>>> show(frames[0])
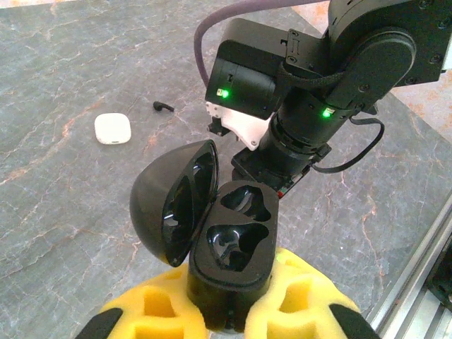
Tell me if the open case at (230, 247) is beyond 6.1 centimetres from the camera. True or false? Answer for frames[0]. True
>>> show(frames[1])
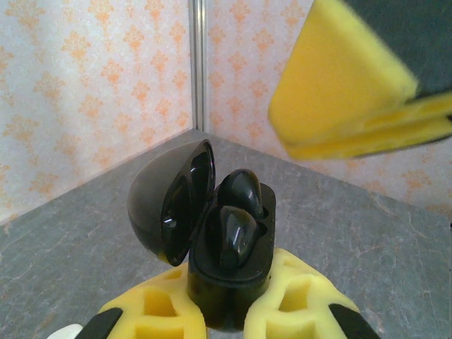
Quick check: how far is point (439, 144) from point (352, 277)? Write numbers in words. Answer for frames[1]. Thirty-five centimetres
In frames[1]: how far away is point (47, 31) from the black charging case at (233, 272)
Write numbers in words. Sixty centimetres
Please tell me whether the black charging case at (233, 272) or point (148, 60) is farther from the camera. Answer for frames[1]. Point (148, 60)
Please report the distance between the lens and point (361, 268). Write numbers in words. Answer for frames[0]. Thirty-eight centimetres
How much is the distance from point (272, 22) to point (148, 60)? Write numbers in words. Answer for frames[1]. Thirty-two centimetres
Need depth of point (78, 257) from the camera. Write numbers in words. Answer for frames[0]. Twenty-nine centimetres
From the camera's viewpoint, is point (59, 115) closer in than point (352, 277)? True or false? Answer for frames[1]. False
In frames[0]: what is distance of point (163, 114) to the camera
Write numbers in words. Forty-three centimetres
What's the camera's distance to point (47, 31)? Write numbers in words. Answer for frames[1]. Fifty centimetres
